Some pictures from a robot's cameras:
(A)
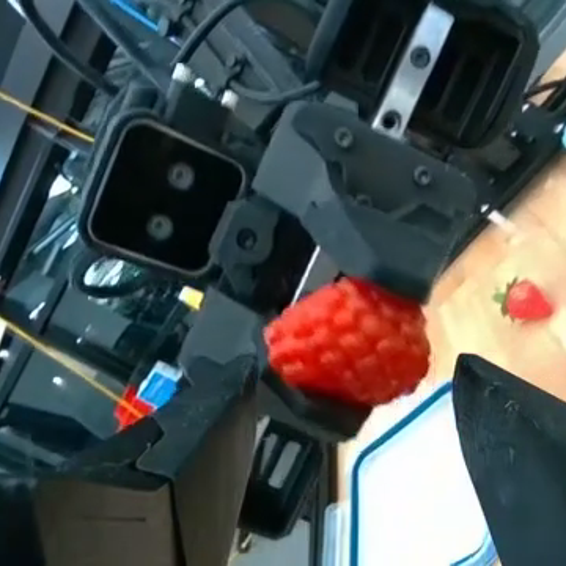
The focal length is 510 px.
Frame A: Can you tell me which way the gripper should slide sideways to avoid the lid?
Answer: left
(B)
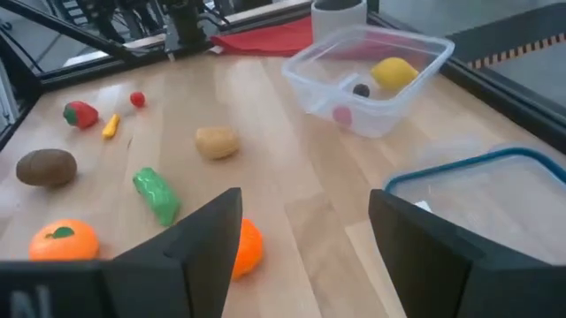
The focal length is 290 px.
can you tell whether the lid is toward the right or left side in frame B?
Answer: right
